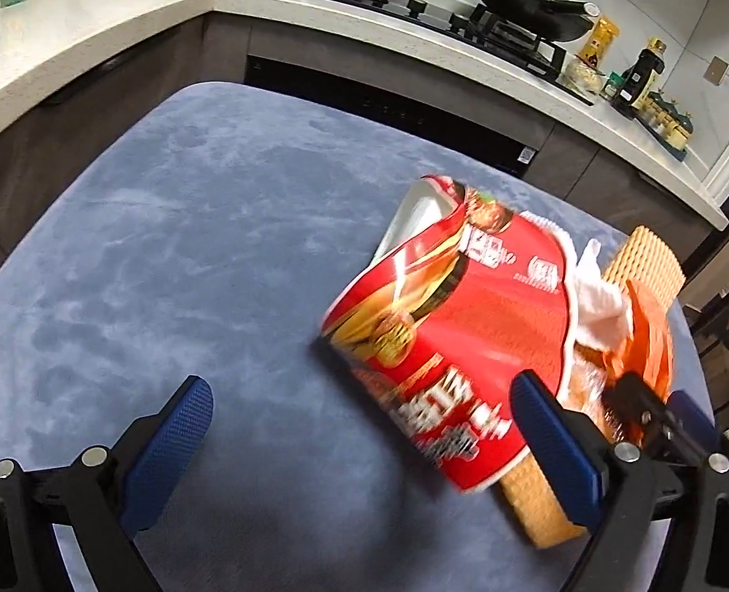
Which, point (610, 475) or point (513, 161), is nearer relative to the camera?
point (610, 475)

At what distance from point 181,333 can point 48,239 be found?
0.411 ft

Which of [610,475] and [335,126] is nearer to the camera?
[610,475]

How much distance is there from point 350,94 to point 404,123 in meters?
0.114

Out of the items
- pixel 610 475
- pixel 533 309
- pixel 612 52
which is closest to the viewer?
pixel 610 475

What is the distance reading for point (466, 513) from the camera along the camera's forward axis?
0.573ft

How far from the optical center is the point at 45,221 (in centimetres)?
19.1

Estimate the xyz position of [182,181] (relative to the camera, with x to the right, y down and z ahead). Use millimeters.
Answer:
(-138, -85, 253)

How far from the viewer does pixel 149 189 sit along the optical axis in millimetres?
238

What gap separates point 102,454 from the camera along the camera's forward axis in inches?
2.64

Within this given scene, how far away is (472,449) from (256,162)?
26.3 centimetres

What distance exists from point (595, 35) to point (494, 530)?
1302mm

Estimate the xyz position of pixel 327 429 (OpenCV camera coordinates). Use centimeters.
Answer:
(-1.9, 6.8, 18.4)

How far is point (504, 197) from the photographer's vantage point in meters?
0.376

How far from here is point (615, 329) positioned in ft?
0.599

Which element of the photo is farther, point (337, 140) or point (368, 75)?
point (368, 75)

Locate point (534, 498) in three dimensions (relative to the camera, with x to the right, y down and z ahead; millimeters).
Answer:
(88, 108, 164)

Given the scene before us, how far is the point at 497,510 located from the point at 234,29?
74.8 cm

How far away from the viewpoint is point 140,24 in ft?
1.063

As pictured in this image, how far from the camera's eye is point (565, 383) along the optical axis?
148 millimetres

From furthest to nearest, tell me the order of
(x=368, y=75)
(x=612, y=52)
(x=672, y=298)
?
1. (x=612, y=52)
2. (x=368, y=75)
3. (x=672, y=298)

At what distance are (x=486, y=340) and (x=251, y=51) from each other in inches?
26.07

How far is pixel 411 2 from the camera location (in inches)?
22.62
